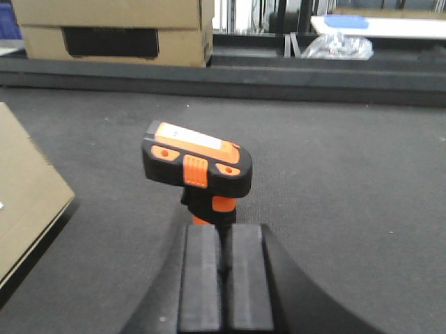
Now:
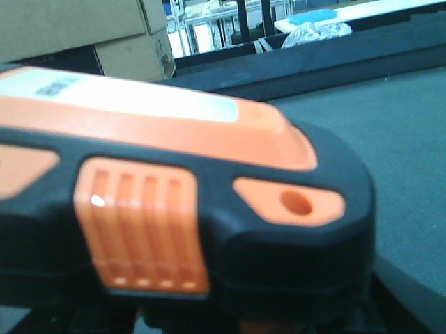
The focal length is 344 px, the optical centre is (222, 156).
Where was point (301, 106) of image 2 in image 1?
[298, 111]
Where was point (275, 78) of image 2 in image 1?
[286, 85]
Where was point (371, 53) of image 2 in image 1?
[361, 84]
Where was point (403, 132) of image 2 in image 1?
[354, 148]
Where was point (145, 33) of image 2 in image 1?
[198, 29]
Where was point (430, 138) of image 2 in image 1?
[367, 157]
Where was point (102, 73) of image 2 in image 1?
[158, 52]
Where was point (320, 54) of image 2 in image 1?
[323, 76]
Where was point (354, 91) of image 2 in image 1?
[340, 110]
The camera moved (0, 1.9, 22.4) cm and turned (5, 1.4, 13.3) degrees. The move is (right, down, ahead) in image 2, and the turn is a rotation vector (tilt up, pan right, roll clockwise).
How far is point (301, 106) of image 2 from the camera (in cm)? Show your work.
Match in image 1: (298, 111)
Lens distortion: small
Without the rotation = (298, 111) rotated by (-5, -1.4, -13.3) degrees = (280, 126)
Parallax in x = 280 − 301 = -21 px
Pixels from centre = 280 − 222 = 58 px
Depth = (focal length × move right − pixels from centre × move ahead) / parallax = (344 × 0 − 58 × 22.4) / (-21) = (0 − 1299.2) / (-21) = -1299.2 / (-21) = 61.9 cm
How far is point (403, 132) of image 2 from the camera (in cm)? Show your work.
Match in image 1: (354, 148)
Lens distortion: small
Without the rotation = (354, 148) rotated by (-5, -1.4, -13.3) degrees = (342, 149)
Parallax in x = 342 − 403 = -61 px
Pixels from centre = 342 − 222 = 120 px
Depth = (focal length × move right − pixels from centre × move ahead) / parallax = (344 × 0 − 120 × 22.4) / (-61) = (0 − 2688) / (-61) = -2688 / (-61) = 44.1 cm
